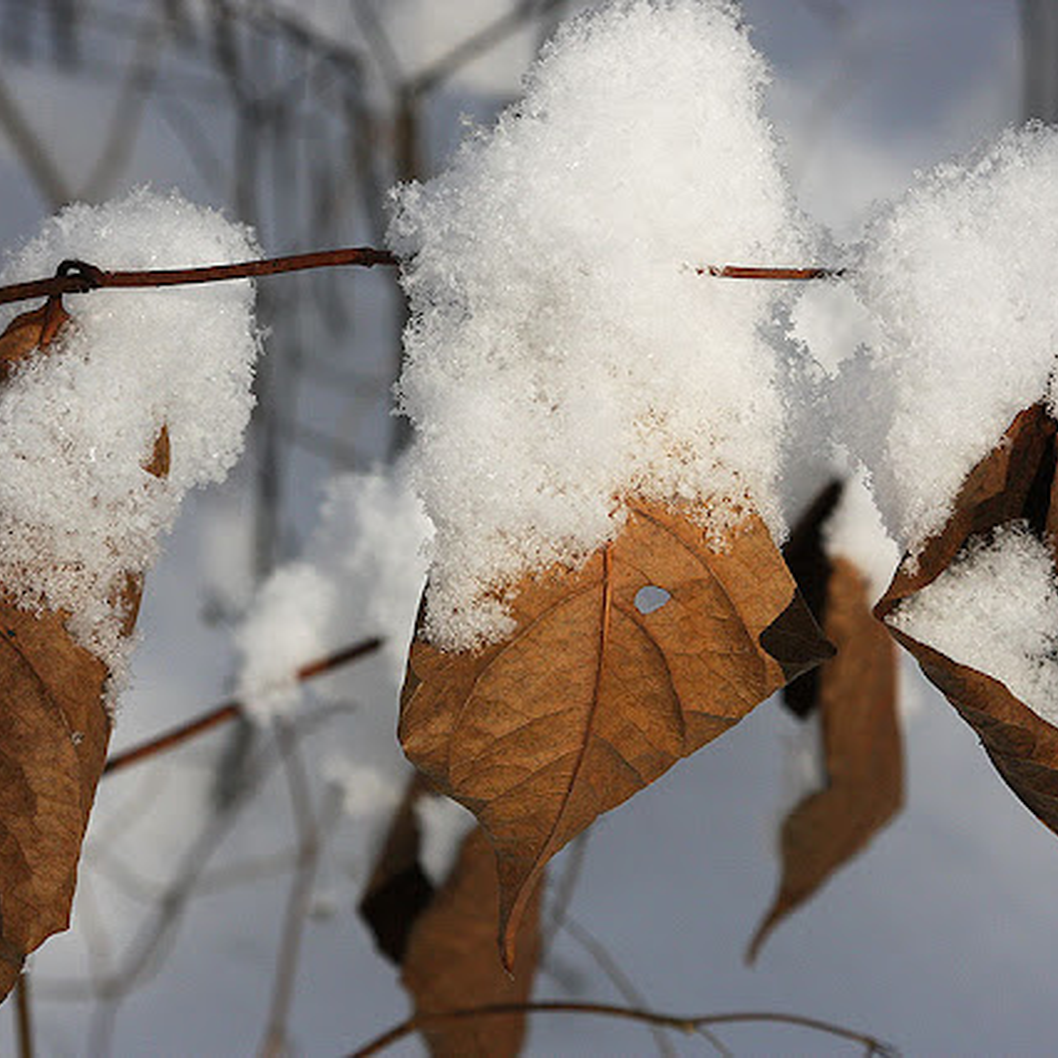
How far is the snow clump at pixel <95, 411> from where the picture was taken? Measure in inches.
It's roughly 7 inches from the lens.
